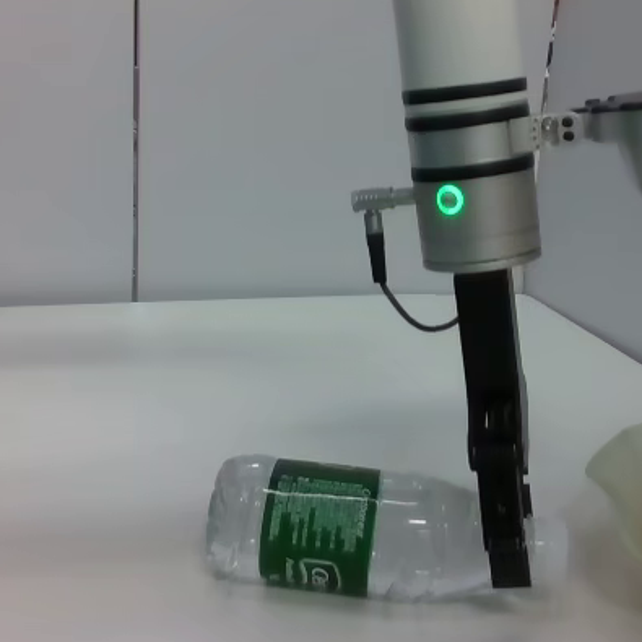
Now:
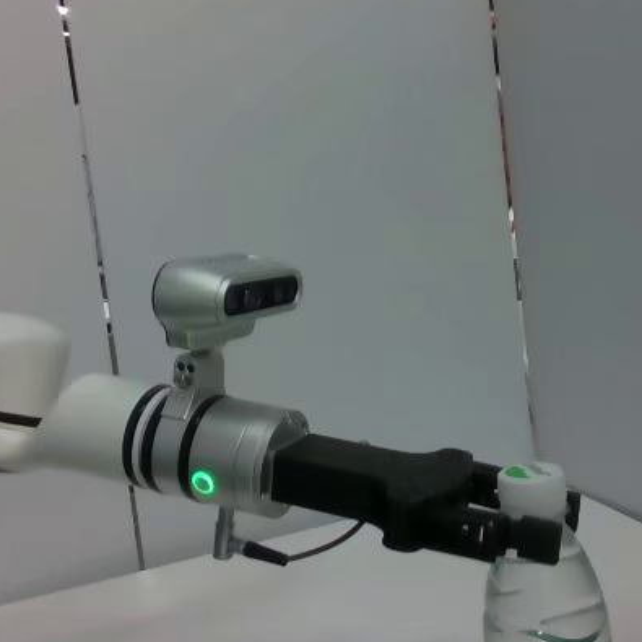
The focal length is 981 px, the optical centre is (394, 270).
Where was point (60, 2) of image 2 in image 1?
out of view
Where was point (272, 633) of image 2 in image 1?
[257, 375]
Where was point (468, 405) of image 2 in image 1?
hidden
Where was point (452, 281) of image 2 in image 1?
hidden
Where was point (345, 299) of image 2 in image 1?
[372, 83]
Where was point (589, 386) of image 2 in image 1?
[592, 213]
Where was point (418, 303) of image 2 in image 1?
hidden
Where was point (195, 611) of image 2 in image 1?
[185, 345]
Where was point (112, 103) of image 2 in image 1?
out of view
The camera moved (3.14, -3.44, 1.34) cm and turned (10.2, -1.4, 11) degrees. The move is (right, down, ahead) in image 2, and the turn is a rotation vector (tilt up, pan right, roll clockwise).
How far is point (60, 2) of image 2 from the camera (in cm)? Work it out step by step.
Match in image 1: out of view, so can't triangulate
Depth ≈ 85.1 cm
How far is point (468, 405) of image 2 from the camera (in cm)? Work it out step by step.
Match in image 1: hidden, so can't triangulate
Depth ≈ 100.2 cm
